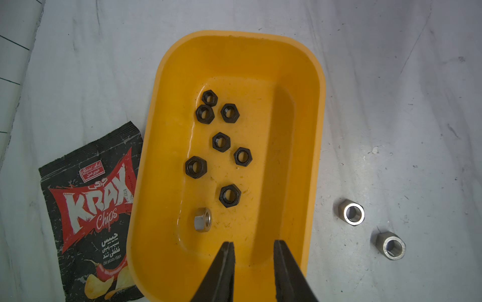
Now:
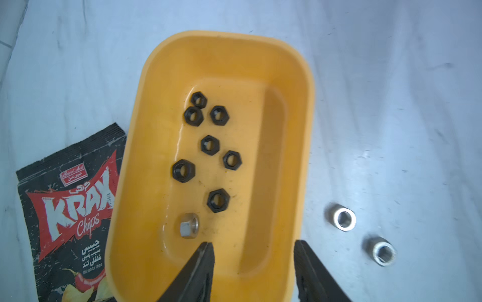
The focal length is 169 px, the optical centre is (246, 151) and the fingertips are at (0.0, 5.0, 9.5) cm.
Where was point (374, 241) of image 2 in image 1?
[383, 235]
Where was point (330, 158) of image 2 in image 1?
[340, 154]
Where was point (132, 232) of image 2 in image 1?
[149, 226]
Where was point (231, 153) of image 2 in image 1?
[241, 150]
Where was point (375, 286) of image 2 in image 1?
[384, 279]
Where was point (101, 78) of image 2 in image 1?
[115, 79]
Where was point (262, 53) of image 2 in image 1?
[271, 52]
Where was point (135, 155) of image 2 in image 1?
[151, 153]
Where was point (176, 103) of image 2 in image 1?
[188, 102]
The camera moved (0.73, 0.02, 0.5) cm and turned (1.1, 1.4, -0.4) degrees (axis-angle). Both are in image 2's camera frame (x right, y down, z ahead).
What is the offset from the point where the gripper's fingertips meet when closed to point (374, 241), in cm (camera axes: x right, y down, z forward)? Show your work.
Match in image 1: (383, 235)
Lens distortion: small
With the camera's turn undone = (383, 235) rotated by (-1.1, -1.4, 0.4) degrees = (377, 238)
Parallax in x = 377 - 374 = 3 px, too small to triangulate
Depth by eye ≈ 18.6 cm
Right of the camera ≈ 14.0 cm
Down from the camera ≈ 9.3 cm
From the fingertips = (right, down, depth) - fingertips = (14.0, 9.3, 18.6) - (0.0, 5.0, 9.5) = (14.0, 4.3, 9.1) cm
Is that point where the fingertips would close? no
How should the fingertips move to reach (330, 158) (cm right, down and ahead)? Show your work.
Match in image 1: (340, 154)
Lens distortion: small
With the camera's turn undone = (340, 154) rotated by (-1.1, -1.4, 0.4) degrees = (335, 158)
Parallax in x = 335 - 330 = 5 px, too small to triangulate
Depth by eye ≈ 19.8 cm
Right of the camera = (x - centre x) * depth / focal length = (330 - 246) * 19.8 / 169 = 9.8 cm
Down from the camera = (y - centre y) * depth / focal length = (158 - 151) * 19.8 / 169 = 0.8 cm
From the fingertips = (right, down, depth) - fingertips = (9.8, 0.8, 19.8) - (0.0, 5.0, 9.5) = (9.8, -4.2, 10.3) cm
Is that point where the fingertips would close? no
